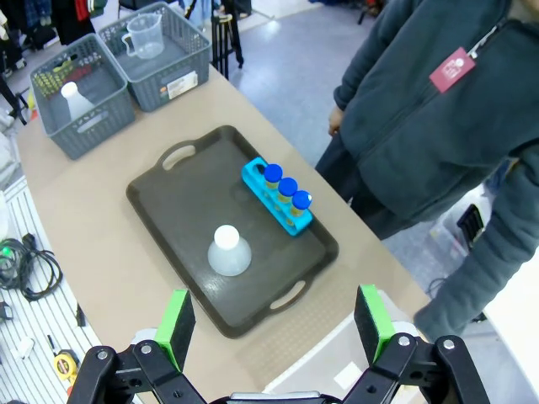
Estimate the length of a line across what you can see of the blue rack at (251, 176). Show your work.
True size ≈ 17.2 cm
Edge pixels: (246, 163), (304, 227)
Size in pixels = √((304 - 246)² + (227 - 163)²) = 86 px
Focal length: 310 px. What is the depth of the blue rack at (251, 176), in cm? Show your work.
Distance from the camera = focal length × true size / size in pixels = 310 × 17.2 / 86 = 62.0 cm
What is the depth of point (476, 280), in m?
0.420
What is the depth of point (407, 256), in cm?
160.8
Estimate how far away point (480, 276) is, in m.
0.415
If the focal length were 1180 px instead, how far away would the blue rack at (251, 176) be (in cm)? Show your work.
Distance from the camera = focal length × true size / size in pixels = 1180 × 17.2 / 86 = 236.0 cm
